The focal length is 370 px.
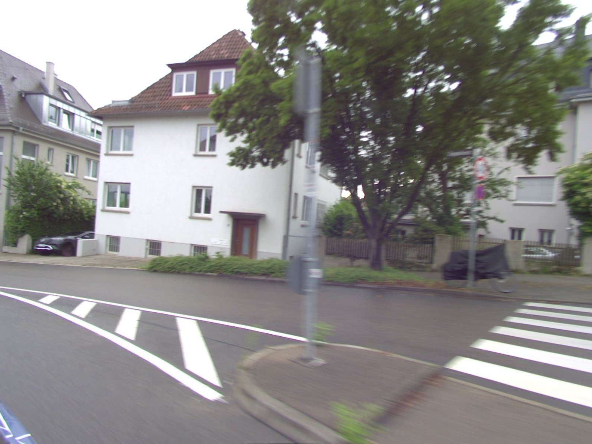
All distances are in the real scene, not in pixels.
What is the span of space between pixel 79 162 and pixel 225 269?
20.4m

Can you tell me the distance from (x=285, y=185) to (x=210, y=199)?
17.8ft

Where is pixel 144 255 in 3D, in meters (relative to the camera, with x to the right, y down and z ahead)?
(-7.87, 1.71, 18.97)

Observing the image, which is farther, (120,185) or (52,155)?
(52,155)

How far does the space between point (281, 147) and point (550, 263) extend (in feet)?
37.5

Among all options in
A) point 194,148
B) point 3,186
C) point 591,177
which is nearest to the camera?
point 591,177

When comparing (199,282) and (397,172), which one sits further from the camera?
(397,172)

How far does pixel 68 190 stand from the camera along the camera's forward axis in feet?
73.0

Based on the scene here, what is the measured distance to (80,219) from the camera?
74.7 ft

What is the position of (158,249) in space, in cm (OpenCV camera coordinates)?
(-703, 138, 1876)

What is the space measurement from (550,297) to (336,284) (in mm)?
5205

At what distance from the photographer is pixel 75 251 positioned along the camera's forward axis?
19983 mm

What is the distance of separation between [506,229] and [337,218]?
10.1m

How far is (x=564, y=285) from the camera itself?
37.0 ft

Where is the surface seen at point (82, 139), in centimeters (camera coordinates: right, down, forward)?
(-1639, -615, 2784)

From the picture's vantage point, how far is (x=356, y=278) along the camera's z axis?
10.8 meters

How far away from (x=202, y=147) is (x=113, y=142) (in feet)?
18.7

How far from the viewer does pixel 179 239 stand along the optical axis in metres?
18.3

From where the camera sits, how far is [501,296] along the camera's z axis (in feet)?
28.8

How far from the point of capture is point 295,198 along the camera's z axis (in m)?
18.2

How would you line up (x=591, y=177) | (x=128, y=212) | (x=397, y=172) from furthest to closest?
(x=128, y=212) → (x=591, y=177) → (x=397, y=172)

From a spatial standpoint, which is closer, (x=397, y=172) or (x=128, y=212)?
(x=397, y=172)

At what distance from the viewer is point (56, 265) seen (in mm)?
16432
